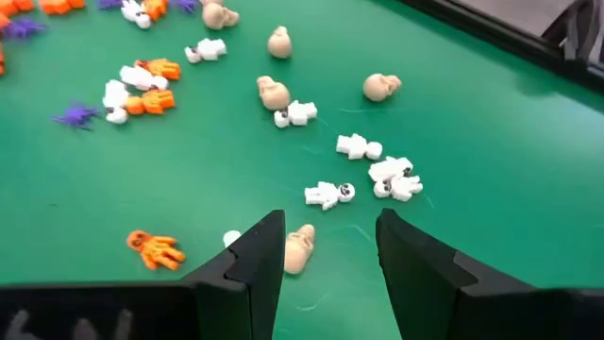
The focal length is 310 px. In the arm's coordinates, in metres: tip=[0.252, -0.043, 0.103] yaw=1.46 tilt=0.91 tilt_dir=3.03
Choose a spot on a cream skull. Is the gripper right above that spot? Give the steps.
Cream skull: pixel (300, 247)
Going straight down, the gripper lands at: (317, 286)
Error right in the picture: about -0.011 m
Error up in the picture: about 0.020 m
Picture right, in the arm's axes = (cos(yaw), sin(yaw)) = (cos(1.46), sin(1.46)) = (0.111, 0.994)
Picture up, in the arm's axes = (-sin(yaw), cos(yaw)) = (-0.994, 0.111)
Move = error right * picture right + error up * picture up = -0.011 * (0.111, 0.994) + 0.020 * (-0.994, 0.111) = (-0.021, -0.009) m
Goal = tip + move = (0.252, -0.043) + (-0.021, -0.009) = (0.231, -0.052) m
Length of the move = sqrt((-0.021)^2 + (-0.009)^2) = 0.023 m
Lined up (within 0.02 m)? 0.023 >= 0.02, so no
